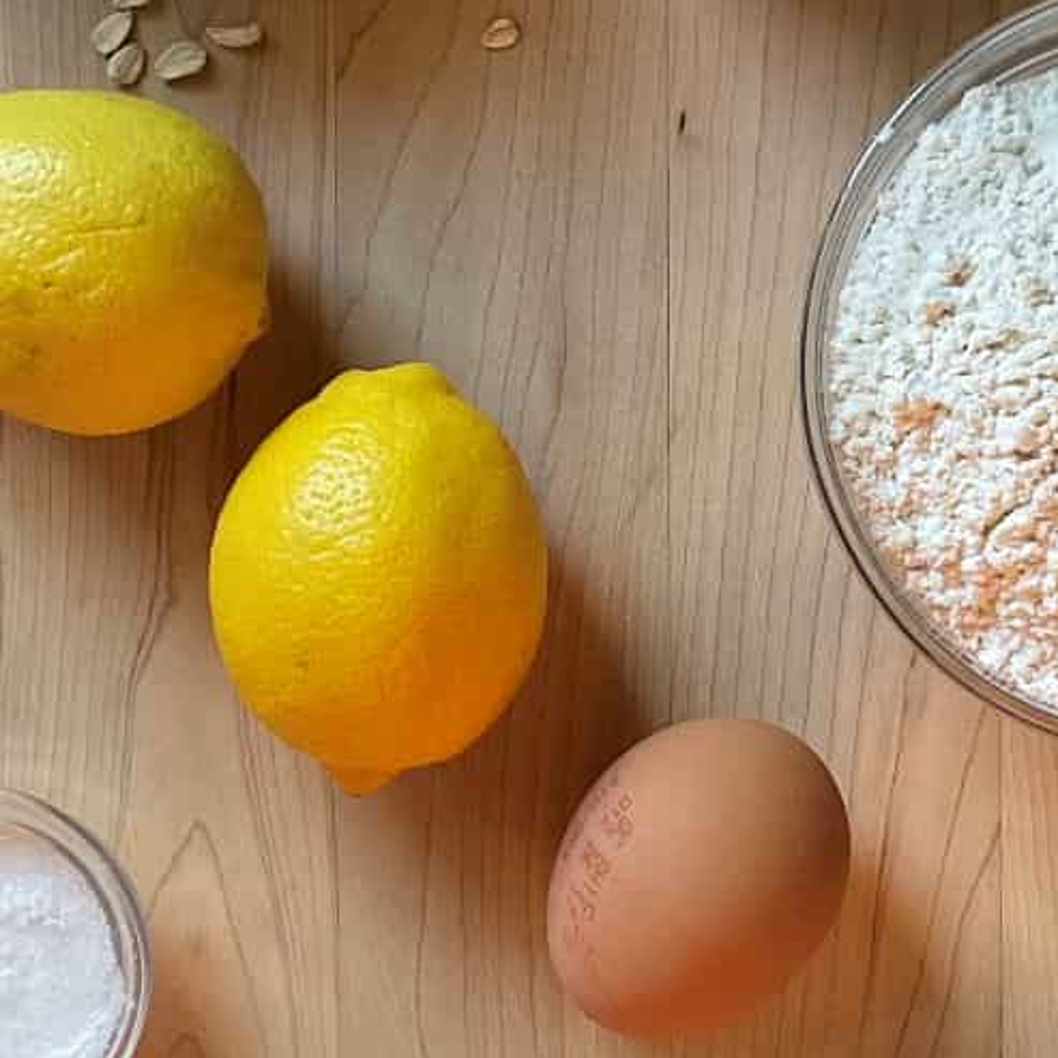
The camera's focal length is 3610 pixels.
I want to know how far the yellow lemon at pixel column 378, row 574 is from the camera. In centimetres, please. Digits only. 55.9
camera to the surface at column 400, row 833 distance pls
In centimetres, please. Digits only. 62.1
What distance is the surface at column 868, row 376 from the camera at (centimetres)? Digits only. 58.6
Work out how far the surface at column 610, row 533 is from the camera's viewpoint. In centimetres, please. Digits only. 62.1
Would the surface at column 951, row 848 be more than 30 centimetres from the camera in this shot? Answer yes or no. Yes
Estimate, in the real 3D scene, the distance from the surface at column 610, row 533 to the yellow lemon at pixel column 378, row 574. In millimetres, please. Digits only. 70
